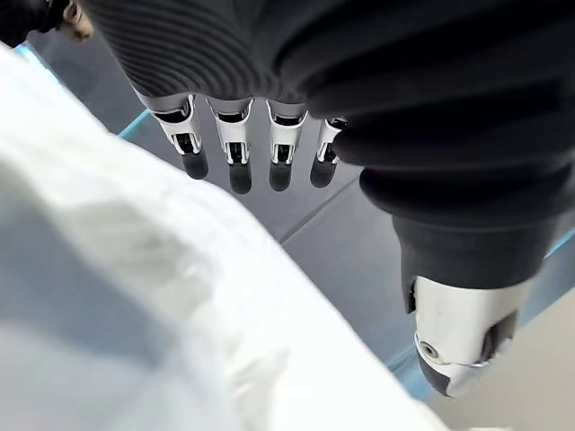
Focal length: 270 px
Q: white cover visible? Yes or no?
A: Yes
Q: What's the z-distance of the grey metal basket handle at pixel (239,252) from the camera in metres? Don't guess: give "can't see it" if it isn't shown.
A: can't see it
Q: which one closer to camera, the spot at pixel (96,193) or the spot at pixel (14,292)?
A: spot at pixel (14,292)
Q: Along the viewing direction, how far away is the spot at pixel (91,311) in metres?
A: 0.092
